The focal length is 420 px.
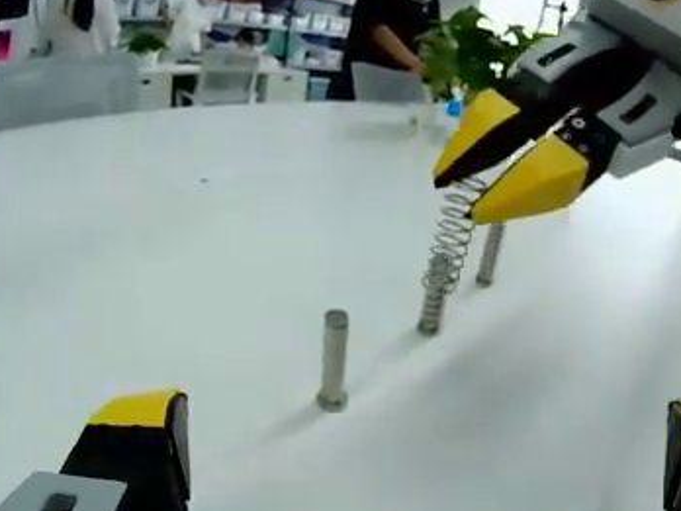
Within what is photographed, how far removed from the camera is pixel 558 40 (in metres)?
0.164

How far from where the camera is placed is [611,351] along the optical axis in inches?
10.03

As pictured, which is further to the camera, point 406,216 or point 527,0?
point 527,0

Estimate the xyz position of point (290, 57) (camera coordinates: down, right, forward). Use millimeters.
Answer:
(-1963, -585, 3870)

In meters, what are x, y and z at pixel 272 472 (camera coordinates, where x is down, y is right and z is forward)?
(0.101, -0.036, 0.174)

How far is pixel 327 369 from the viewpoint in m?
0.202

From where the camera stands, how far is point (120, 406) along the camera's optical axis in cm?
9.1

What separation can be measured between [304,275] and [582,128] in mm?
243

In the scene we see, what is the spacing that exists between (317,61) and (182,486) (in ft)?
15.900

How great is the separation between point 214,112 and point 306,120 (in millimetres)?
244

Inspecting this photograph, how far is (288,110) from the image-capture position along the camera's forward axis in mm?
1099

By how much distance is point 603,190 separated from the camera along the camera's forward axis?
677 millimetres

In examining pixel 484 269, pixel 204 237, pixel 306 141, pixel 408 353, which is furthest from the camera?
pixel 306 141

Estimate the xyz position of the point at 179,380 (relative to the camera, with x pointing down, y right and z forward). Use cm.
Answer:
(7.2, -9.5, 22.0)

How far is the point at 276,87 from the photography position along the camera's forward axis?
2.997 metres

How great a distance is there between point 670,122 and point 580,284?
252mm

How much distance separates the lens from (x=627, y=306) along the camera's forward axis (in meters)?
0.309

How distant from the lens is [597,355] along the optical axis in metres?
0.252

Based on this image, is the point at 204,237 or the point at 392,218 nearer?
the point at 204,237

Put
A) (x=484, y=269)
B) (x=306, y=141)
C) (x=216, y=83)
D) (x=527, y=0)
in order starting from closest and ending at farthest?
(x=484, y=269), (x=306, y=141), (x=216, y=83), (x=527, y=0)

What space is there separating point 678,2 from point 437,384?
0.783 feet

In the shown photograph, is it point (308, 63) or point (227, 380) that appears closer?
point (227, 380)

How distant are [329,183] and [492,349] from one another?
1.161 ft
